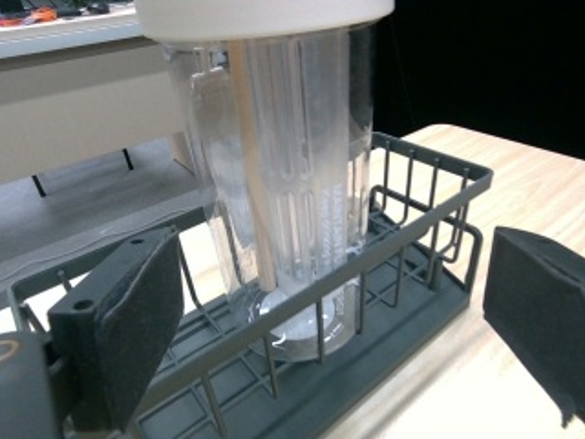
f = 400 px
Q: Check whether the camera can see a jar.
A: yes
Q: Work out how far the spot at column 99, row 172 is from the camera's viewpoint.
A: The depth is 213.6 cm.
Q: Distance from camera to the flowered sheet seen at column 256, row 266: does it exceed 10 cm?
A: I can't answer that: there isn't a flowered sheet in the photo.
